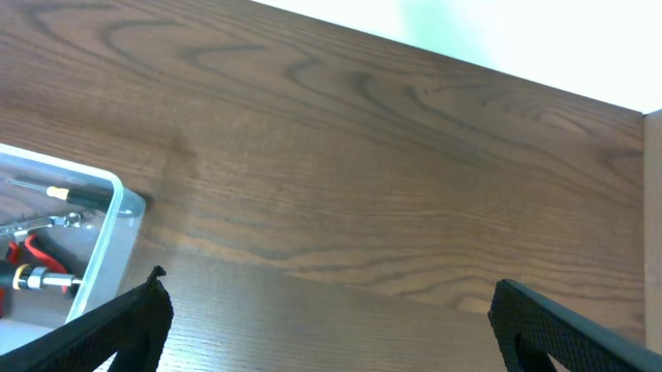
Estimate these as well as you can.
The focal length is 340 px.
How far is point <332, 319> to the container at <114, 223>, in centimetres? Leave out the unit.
25.7
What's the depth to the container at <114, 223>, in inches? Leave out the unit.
12.0
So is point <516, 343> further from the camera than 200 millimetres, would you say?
No
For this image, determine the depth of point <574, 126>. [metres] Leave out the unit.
0.508
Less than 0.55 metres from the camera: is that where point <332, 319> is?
Yes
